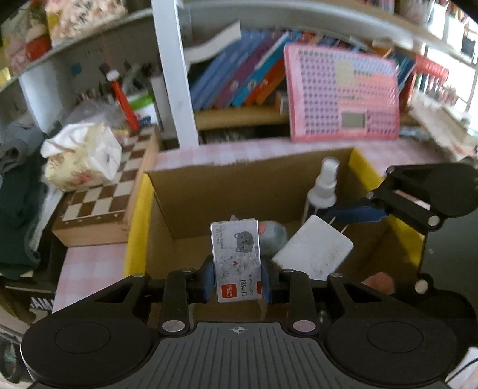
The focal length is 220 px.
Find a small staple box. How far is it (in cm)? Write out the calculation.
Location: (235, 261)
Opposite edges: (213, 262), (260, 258)
Span in the image = √((260 - 213)² + (262 - 258)²) = 47 px
Actual span ≈ 2.9 cm
Distance = focal length · actual span / span in the image = 220 · 2.9 / 47 = 13.6 cm
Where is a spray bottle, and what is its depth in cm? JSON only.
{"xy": [324, 189], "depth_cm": 21.8}
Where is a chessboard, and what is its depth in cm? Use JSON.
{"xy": [102, 197], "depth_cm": 29.3}
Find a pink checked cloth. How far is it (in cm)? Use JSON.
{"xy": [87, 269], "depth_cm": 26.2}
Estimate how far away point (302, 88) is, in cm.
40.0
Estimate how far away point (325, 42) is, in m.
0.382
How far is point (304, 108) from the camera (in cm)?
41.7
